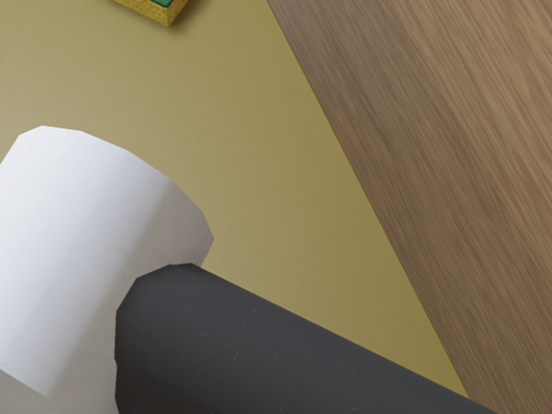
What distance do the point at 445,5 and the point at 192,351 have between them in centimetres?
98.0

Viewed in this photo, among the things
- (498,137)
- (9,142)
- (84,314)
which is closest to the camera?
(84,314)

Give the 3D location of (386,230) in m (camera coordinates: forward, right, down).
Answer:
(2.039, 0.151, 0.032)

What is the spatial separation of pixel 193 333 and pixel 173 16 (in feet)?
2.915

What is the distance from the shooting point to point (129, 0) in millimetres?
1465

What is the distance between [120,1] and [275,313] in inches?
35.05

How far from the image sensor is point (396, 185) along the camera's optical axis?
1922mm

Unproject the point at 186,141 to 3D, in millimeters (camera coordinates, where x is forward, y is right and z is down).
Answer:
(1409, -84, -62)

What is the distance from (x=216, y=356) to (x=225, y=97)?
838 mm

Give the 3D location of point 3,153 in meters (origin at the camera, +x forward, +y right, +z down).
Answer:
(1.399, -0.254, -0.050)

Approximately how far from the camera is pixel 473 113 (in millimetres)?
1562

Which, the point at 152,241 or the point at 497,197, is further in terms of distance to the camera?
the point at 497,197

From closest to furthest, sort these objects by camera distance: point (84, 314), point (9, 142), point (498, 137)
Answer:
point (84, 314)
point (9, 142)
point (498, 137)

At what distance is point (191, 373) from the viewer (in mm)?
611

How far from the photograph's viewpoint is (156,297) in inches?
24.36

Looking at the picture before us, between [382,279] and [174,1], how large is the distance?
1.132 ft

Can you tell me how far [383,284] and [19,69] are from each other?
1.350 feet

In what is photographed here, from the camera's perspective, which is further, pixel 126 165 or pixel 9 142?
pixel 9 142

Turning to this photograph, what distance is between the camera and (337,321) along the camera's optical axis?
132.4 centimetres

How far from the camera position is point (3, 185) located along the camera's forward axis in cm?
63.4

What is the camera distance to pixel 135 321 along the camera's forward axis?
24.13 inches

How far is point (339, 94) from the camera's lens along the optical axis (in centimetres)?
203.0

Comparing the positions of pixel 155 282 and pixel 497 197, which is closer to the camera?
pixel 155 282
